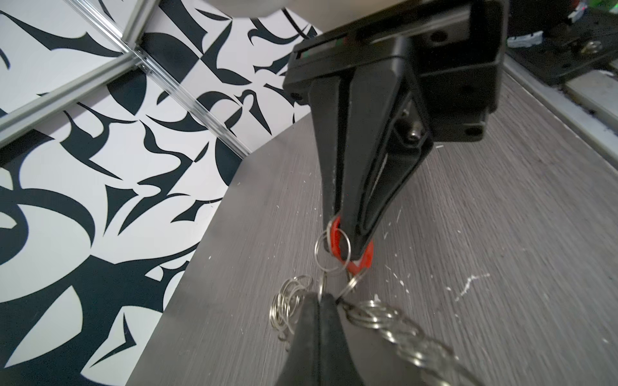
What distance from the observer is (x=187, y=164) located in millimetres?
687

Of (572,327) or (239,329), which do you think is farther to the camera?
(239,329)

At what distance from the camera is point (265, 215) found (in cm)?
44.5

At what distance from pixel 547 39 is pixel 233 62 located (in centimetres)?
67.7

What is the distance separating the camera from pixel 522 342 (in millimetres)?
136

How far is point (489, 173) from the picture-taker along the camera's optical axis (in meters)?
0.210

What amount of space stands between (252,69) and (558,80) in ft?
2.158

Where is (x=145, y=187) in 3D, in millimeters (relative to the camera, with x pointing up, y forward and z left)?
(-8, 572, 456)

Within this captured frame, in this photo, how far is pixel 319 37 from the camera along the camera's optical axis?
115 millimetres

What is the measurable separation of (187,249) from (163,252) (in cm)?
5.7

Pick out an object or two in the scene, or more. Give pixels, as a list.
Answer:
- larger ring [348,247]

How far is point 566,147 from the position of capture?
183mm

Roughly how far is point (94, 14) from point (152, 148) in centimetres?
36.0

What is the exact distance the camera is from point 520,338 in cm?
13.7

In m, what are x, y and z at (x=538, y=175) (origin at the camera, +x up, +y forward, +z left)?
(0.007, 0.183, -0.189)

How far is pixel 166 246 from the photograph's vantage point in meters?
0.564

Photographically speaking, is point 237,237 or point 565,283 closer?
point 565,283

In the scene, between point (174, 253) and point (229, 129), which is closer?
point (174, 253)
